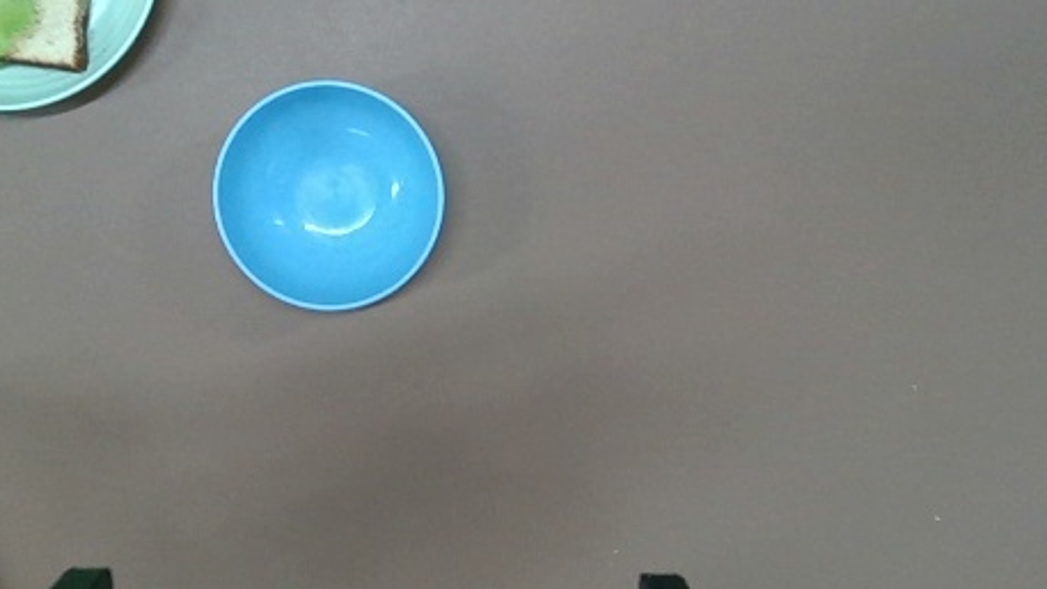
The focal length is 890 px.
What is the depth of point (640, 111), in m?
0.576
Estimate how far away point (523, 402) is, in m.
0.597
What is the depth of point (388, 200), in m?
0.557
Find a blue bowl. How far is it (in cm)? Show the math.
Location: (328, 179)
Edge pixels: (247, 114), (409, 276)
Size in pixels = √((409 − 247)² + (276 − 114)²) = 229 px
Real size ≈ 13.5 cm
Depth = focal length × real size ÷ size in pixels = 890 × 13.5 ÷ 229 = 52.5 cm
